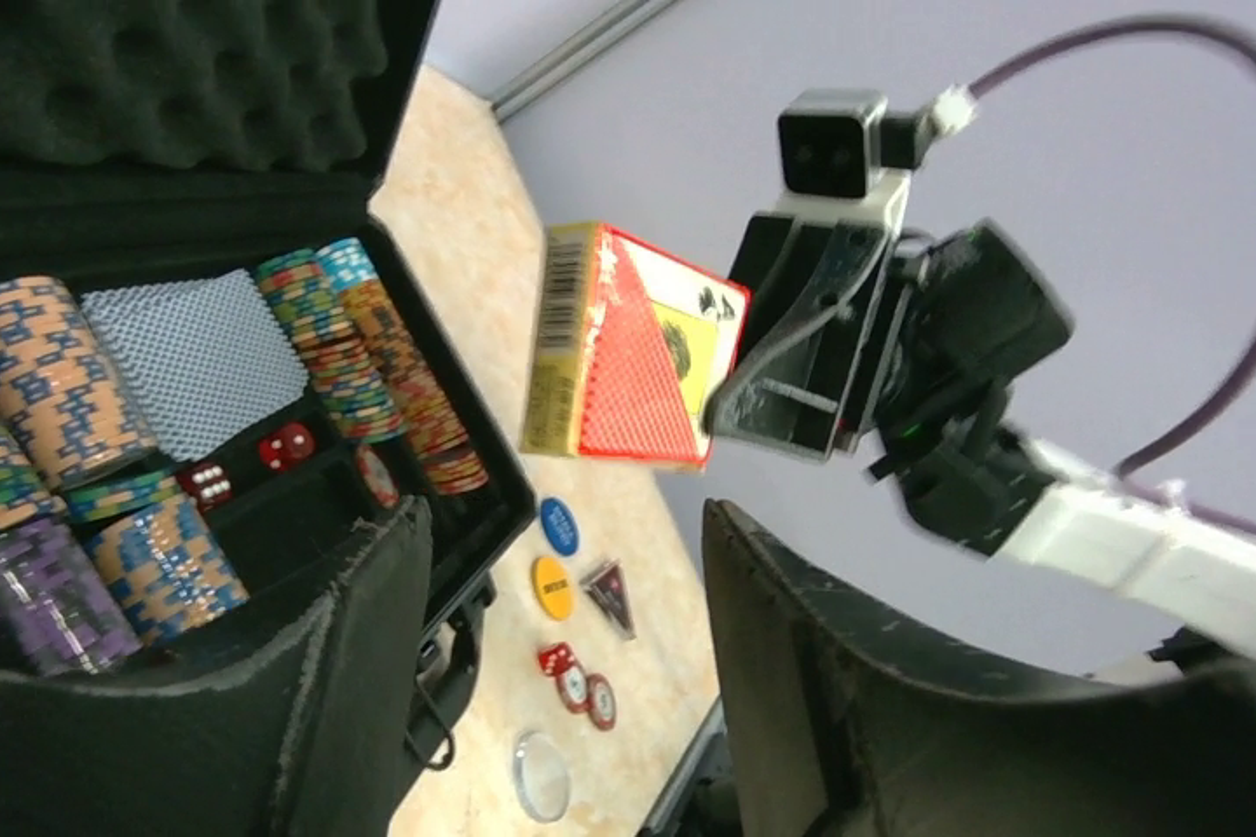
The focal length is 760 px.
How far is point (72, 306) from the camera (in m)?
0.266
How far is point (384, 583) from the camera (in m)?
0.107
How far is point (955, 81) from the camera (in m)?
0.751
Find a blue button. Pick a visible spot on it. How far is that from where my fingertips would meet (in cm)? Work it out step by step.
Where the fingertips would meet: at (565, 516), depth: about 14.9 cm
Blue button: at (560, 530), depth: about 59.8 cm
Forward = object depth - fingertip depth = 59.8 - 14.9 = 44.9 cm
Right of the fingertips: about -0.4 cm
Down from the fingertips: about 7.0 cm
Distance = sqrt(forward^2 + right^2 + down^2) = sqrt(44.9^2 + (-0.4)^2 + 7.0^2) = 45.4 cm
